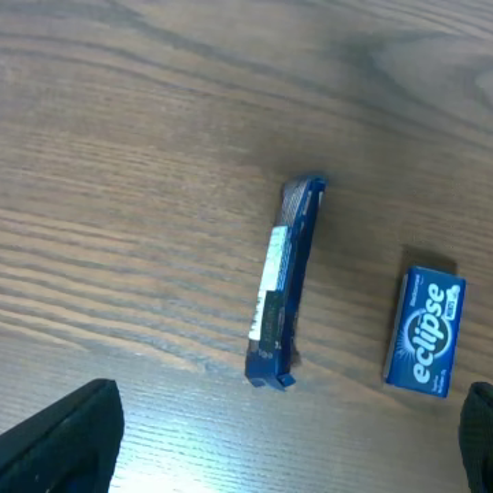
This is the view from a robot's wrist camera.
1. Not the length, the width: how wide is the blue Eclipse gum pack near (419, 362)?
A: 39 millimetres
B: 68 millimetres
A
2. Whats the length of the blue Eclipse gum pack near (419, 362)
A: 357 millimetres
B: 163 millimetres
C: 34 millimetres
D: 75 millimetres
D
